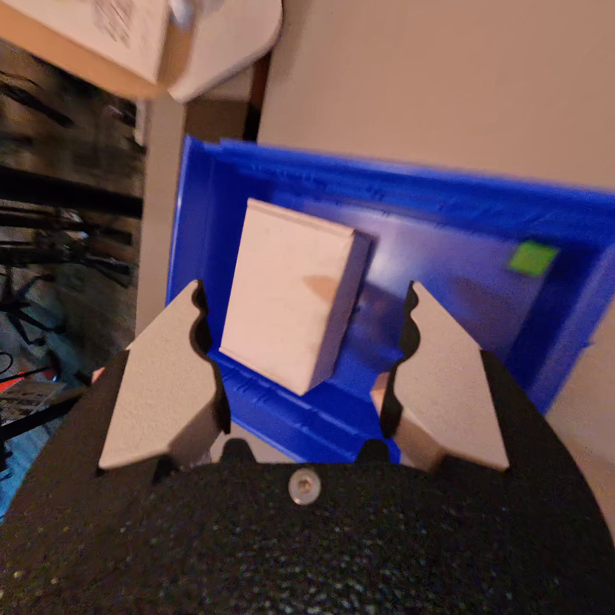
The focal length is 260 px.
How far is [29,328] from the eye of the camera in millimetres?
2231

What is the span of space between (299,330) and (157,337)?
0.496 feet

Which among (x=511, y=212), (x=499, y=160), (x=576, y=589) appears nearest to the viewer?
(x=576, y=589)

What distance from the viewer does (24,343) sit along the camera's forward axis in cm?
228.5

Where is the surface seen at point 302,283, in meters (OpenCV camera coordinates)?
(-0.004, -0.020, 0.226)

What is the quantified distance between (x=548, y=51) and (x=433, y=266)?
161 mm

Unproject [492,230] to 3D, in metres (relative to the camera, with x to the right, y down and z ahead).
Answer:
(0.137, -0.057, 0.195)

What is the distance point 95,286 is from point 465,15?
2177 millimetres

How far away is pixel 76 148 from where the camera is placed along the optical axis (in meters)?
1.588

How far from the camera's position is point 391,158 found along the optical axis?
0.234 metres

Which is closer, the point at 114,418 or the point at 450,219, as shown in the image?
the point at 114,418

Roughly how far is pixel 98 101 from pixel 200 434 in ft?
6.943

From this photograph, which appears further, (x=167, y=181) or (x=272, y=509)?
(x=167, y=181)

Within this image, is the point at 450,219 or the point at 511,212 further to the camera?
the point at 450,219

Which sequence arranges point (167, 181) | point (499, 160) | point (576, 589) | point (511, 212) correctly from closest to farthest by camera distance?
point (576, 589) → point (511, 212) → point (499, 160) → point (167, 181)

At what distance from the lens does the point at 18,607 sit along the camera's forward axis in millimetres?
40

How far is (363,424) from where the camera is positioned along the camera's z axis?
24.2 cm

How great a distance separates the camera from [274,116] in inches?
10.84

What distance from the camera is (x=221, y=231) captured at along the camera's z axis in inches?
10.07

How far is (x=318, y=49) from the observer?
24.7 centimetres

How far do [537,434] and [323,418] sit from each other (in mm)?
196

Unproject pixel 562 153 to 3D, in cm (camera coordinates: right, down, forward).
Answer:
(18.1, -10.9, 18.7)

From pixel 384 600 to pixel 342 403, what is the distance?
0.234m
